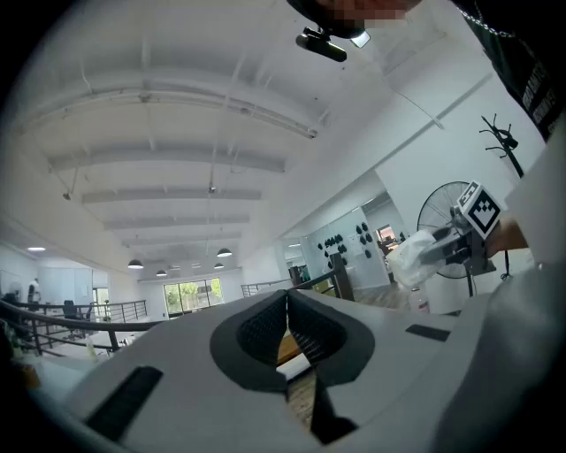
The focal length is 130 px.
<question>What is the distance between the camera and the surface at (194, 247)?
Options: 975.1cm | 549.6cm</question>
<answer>549.6cm</answer>
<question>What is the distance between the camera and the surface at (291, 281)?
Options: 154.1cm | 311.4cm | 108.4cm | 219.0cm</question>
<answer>311.4cm</answer>
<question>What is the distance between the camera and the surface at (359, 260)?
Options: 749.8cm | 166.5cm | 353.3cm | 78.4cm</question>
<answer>353.3cm</answer>
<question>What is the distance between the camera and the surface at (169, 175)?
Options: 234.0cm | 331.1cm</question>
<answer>234.0cm</answer>
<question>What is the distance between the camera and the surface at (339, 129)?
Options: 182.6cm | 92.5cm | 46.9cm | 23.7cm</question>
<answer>182.6cm</answer>
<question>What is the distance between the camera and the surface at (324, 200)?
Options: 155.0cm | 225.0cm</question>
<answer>225.0cm</answer>
